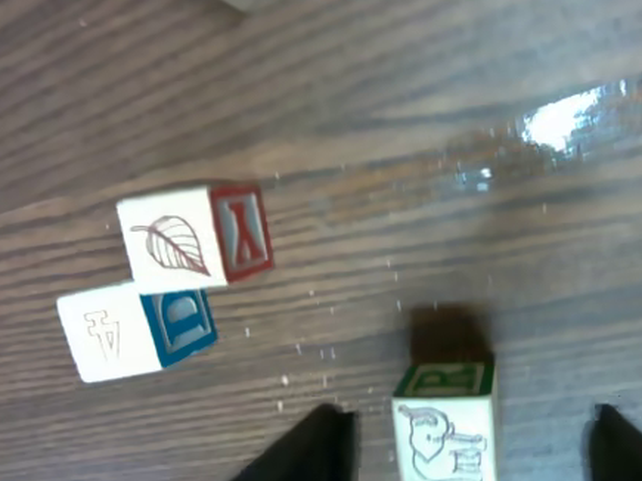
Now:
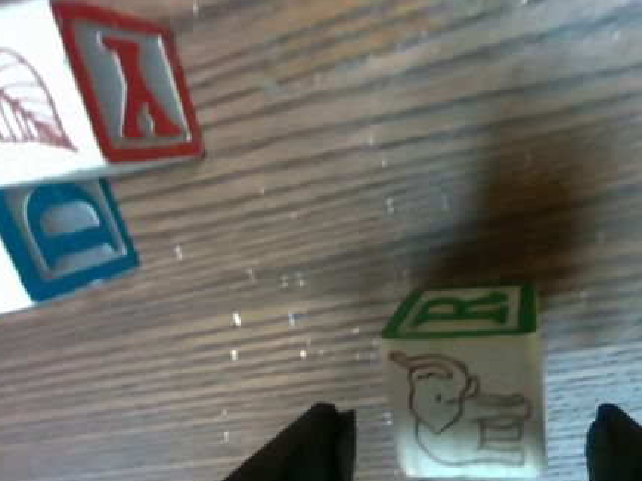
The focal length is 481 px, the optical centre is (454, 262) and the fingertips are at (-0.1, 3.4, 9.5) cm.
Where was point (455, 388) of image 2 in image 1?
[439, 430]
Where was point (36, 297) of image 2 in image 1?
[163, 364]
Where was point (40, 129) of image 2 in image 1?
[189, 261]
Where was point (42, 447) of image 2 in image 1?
[120, 476]
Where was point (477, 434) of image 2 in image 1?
[453, 461]
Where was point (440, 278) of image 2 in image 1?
[431, 355]
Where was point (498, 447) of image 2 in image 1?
[466, 470]
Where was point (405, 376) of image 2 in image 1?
[407, 422]
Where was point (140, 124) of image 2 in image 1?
[243, 254]
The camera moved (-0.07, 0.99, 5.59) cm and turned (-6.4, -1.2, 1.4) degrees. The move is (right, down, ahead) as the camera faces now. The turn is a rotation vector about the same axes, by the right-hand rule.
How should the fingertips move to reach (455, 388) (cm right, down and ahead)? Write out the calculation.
Same point in image 1: (439, 430)
Lens distortion: small
With the camera's turn undone = (439, 430) rotated by (6.4, 1.2, -1.4) degrees = (453, 372)
Disparity in y = 372 - 388 = -16 px
Pixels from centre = 372 - 262 = 110 px
Depth = (focal length * move down - pixels from centre * move ahead) / disparity = (481 * 0.99 - 110 * 5.59) / (-16) = (476.19 - 614.9) / (-16) = -138.71 / (-16) = 8.7 cm
Right of the camera = (x - centre x) * depth / focal length = (455 - 454) * 8.7 / 481 = 0.0 cm
Down from the camera = (y - centre y) * depth / focal length = (388 - 262) * 8.7 / 481 = 2.3 cm
From the fingertips = (right, down, depth) - fingertips = (0.0, 2.3, 8.7) - (-0.1, 3.4, 9.5) = (0.1, -1.1, -0.8) cm
Between the fingers? maybe
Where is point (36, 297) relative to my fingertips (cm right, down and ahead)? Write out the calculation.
Same point in image 1: (163, 364)
Lens distortion: small
With the camera's turn undone = (163, 364) rotated by (6.4, 1.2, -1.4) degrees = (183, 315)
Disparity in x = 183 - 36 = 147 px
Pixels from centre = 183 - 454 = -271 px
Depth = (focal length * move right - pixels from centre * move ahead) / disparity = (481 * (-0.07) - (-271) * 5.59) / 147 = (-33.67 - (-1514.89)) / 147 = 1481.22 / 147 = 10.1 cm
Right of the camera = (x - centre x) * depth / focal length = (36 - 454) * 10.1 / 481 = -8.8 cm
Down from the camera = (y - centre y) * depth / focal length = (297 - 262) * 10.1 / 481 = 0.7 cm
From the fingertips = (right, down, depth) - fingertips = (-8.8, 0.7, 10.1) - (-0.1, 3.4, 9.5) = (-8.7, -2.7, 0.6) cm
Between the fingers? no
